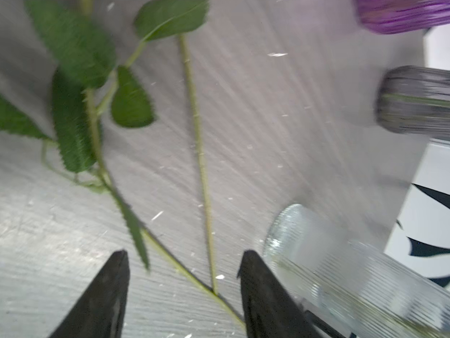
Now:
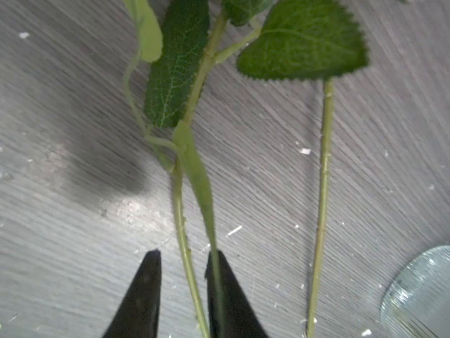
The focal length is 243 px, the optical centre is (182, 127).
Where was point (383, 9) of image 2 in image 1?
[233, 58]
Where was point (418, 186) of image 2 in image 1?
[272, 166]
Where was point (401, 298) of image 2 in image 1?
[275, 246]
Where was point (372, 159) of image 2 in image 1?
[241, 151]
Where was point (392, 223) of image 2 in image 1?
[261, 194]
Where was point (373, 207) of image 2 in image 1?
[247, 184]
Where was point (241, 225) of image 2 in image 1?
[161, 211]
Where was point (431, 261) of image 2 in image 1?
[288, 216]
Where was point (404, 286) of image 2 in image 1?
[275, 237]
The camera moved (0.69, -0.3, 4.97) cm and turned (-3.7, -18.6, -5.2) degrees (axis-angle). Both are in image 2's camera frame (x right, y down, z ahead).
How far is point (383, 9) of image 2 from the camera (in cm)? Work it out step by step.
Same point in image 1: (233, 58)
Lens distortion: small, but non-square pixels can throw off triangulation
Depth ≈ 12.1 cm
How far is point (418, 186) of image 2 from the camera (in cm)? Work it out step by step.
Same point in image 1: (272, 166)
Lens distortion: small
Corrected for the turn = (272, 166) rotated by (3.7, 18.6, 5.2) degrees = (372, 170)
Shift in x = 372 - 418 = -46 px
Pixels from centre = 372 - 182 = 190 px
Depth = (focal length × move right - pixels from centre × move ahead) / shift = (243 × 0.69 - 190 × 4.97) / (-46) = (167.67 - 944.3) / (-46) = -776.63 / (-46) = 16.9 cm
